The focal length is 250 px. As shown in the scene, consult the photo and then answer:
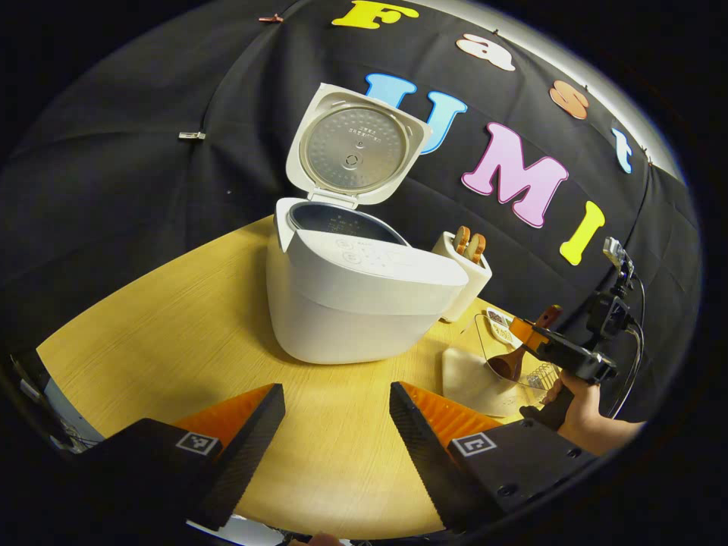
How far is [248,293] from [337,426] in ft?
0.929

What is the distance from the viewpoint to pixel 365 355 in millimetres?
314

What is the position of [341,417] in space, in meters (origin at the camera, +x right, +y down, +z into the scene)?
(-0.023, 0.208, 0.257)

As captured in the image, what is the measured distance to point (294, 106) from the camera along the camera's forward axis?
57.1cm

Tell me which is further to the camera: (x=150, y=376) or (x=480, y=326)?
(x=480, y=326)

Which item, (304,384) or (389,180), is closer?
(304,384)

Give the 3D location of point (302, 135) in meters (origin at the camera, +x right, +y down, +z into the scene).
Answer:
(-0.096, -0.269, 0.344)

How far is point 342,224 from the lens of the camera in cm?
47.2

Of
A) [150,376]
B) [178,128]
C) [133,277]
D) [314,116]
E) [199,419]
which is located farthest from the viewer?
[133,277]

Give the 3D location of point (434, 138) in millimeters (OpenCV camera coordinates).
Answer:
(228, -464, 615)

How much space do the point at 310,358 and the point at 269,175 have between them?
0.689 meters

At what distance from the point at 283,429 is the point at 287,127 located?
2.782ft

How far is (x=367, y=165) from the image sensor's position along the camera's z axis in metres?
0.431

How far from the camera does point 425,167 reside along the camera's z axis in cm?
66.2

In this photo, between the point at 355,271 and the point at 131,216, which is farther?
the point at 131,216

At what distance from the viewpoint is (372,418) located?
27.0 cm

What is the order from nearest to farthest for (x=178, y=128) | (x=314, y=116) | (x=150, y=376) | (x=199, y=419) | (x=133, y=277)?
(x=199, y=419) → (x=150, y=376) → (x=314, y=116) → (x=178, y=128) → (x=133, y=277)

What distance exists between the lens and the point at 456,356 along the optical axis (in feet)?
1.401

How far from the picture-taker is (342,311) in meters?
0.234

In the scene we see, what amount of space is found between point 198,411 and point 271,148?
2.634ft

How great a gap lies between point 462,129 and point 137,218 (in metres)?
1.067

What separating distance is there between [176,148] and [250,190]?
1.086 ft

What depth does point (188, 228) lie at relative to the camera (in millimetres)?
713
